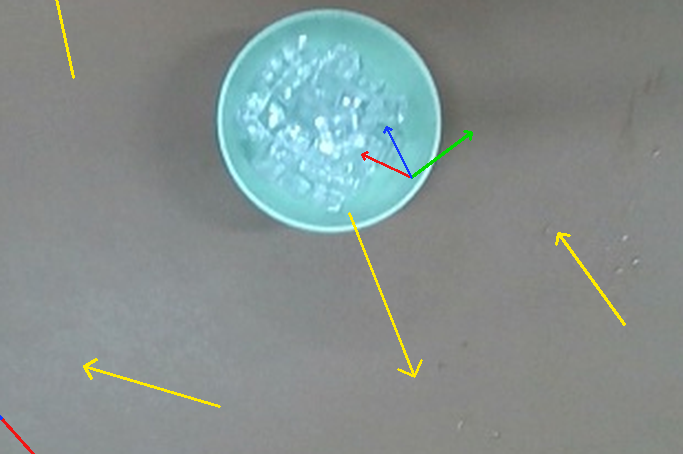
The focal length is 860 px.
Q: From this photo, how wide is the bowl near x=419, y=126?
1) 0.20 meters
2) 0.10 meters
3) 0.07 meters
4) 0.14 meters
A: 4) 0.14 meters
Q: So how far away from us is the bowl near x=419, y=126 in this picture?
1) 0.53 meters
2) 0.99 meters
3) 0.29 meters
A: 1) 0.53 meters
